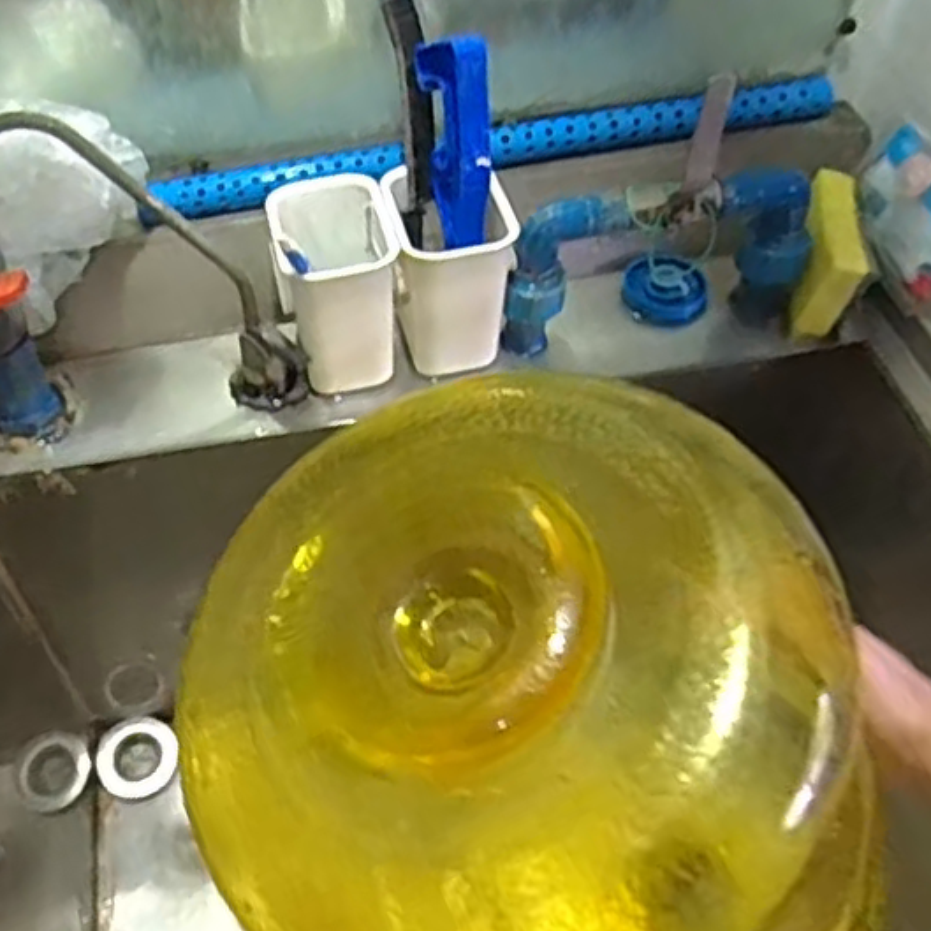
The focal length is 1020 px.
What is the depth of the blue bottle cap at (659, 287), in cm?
70.8
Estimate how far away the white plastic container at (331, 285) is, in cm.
64.8
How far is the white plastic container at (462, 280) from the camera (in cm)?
65.1
